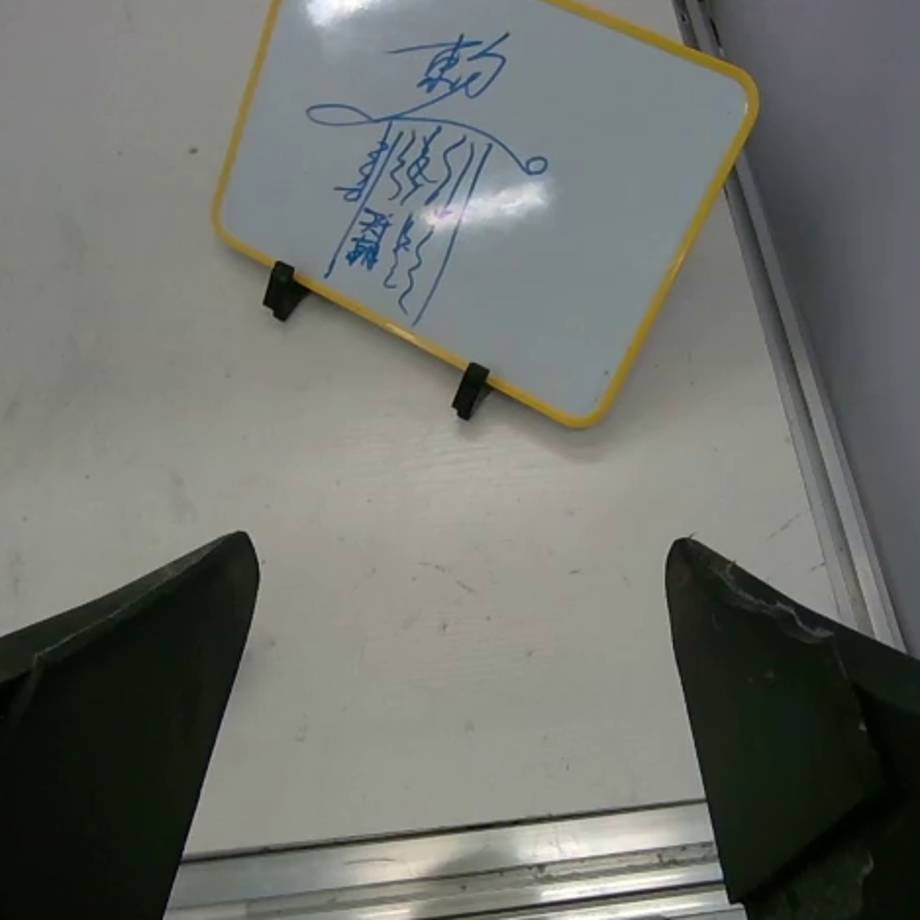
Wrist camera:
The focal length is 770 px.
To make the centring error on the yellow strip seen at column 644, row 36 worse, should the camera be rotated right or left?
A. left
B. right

A

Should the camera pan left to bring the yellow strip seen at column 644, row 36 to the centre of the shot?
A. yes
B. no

B

